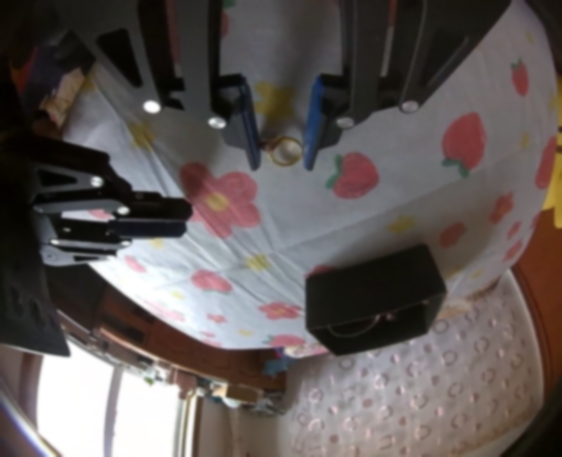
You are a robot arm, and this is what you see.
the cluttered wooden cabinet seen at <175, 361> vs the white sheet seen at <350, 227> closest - The white sheet
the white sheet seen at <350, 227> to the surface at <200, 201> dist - 11.8 cm
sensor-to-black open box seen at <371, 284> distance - 17.2 cm
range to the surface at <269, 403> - 147.4 cm
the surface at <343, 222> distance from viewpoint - 16.2 cm
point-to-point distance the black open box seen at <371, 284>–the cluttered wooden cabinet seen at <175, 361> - 140.5 cm
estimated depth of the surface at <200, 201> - 15.5 cm
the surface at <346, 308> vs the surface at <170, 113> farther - The surface at <346, 308>
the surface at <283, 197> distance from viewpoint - 14.9 cm
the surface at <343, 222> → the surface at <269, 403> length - 219.2 cm
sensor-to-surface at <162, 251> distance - 19.8 cm
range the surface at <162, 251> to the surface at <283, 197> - 14.2 cm
